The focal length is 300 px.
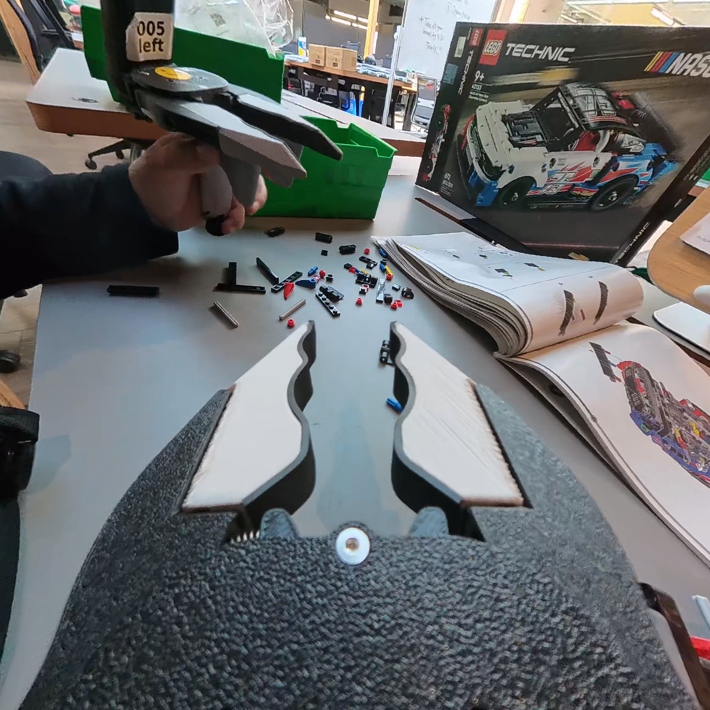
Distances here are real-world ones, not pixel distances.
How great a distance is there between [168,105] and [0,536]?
0.27 m

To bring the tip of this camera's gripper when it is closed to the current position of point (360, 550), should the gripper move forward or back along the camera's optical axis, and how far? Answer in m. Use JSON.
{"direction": "back", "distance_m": 0.099}

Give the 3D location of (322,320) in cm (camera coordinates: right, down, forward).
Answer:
(-3.2, -3.4, 29.2)

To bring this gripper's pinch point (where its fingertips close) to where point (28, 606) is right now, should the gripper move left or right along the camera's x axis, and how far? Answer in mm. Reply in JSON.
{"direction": "left", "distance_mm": 137}

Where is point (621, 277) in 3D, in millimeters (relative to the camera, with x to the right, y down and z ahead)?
(285, -83, 319)

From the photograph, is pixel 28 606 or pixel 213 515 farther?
pixel 28 606

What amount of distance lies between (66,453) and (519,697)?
0.749 feet

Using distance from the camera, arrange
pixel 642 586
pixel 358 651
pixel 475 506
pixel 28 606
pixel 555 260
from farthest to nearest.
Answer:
pixel 555 260 → pixel 28 606 → pixel 642 586 → pixel 475 506 → pixel 358 651

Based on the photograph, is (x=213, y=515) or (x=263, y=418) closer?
(x=213, y=515)

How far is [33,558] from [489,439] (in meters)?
0.20

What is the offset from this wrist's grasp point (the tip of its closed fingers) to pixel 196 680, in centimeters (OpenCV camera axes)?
(-2.0, 5.6, -11.5)

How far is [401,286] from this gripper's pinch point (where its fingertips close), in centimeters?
22.5

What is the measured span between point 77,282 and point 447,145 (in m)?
0.66

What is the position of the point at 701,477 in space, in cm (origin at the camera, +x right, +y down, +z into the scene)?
(25.5, 9.1, 22.0)

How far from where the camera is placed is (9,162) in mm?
964

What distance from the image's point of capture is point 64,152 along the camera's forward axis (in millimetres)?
2390

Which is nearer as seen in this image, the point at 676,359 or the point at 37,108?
the point at 676,359

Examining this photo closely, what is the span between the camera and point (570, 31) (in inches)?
15.74

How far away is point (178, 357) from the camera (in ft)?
0.76

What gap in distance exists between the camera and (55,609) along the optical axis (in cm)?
12.6

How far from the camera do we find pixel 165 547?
0.180 feet

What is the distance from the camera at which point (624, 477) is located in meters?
0.21

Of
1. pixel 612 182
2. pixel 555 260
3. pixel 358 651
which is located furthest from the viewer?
pixel 612 182

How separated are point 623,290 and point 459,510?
374mm

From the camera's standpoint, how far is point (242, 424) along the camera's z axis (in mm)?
80

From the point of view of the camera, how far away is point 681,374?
283 millimetres

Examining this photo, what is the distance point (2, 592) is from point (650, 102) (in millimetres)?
676
